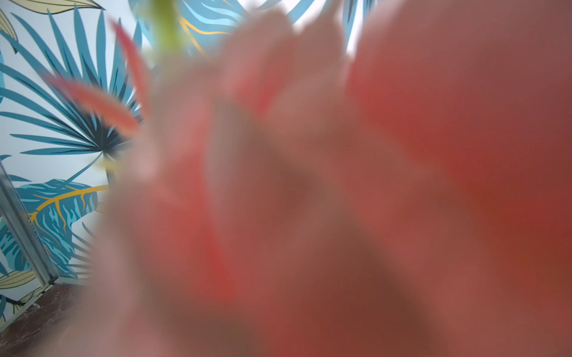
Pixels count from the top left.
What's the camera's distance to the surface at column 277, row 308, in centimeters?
roughly 7.1 cm
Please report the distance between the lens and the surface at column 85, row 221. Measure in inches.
roughly 23.8 in
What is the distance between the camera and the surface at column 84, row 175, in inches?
roughly 21.3 in
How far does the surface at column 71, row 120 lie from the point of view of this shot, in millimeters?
roughly 481 mm
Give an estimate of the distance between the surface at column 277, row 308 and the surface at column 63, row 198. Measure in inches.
roughly 31.4 in
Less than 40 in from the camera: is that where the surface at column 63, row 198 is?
yes
